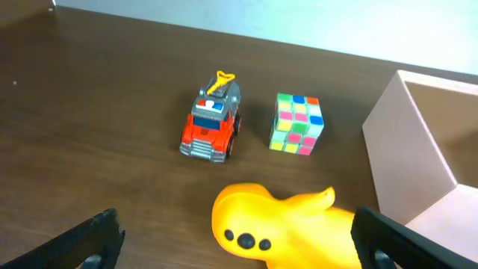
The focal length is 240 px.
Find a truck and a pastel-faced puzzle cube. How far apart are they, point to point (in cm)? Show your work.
Truck: pixel (213, 122), depth ≈ 27.2 cm
Pastel-faced puzzle cube: pixel (297, 123), depth ≈ 29.4 cm
Offset in the image plane ≈ 10.0 cm
Depth offset = 29.4 − 27.2 = 2.2 cm
Distance = √(offset in the image plane² + depth offset²) = √(10.0² + 2.2²) = 10.2 cm
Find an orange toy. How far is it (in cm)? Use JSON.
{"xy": [289, 232], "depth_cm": 19.1}
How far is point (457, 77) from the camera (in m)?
0.552
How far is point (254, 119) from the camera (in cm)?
37.2
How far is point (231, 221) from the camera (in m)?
0.196
